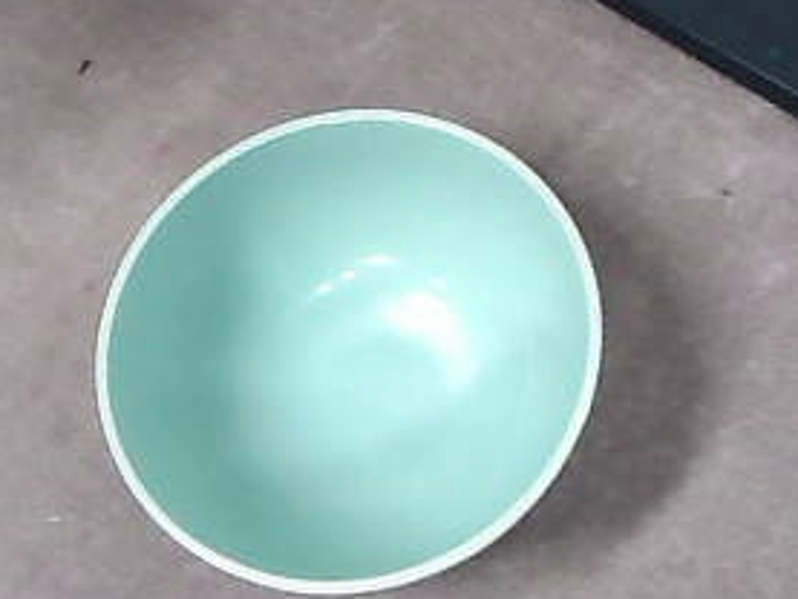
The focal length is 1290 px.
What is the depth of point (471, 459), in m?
0.330
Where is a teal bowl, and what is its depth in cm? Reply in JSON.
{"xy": [347, 355], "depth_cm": 35.6}
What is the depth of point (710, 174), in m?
0.349
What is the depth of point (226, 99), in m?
0.399
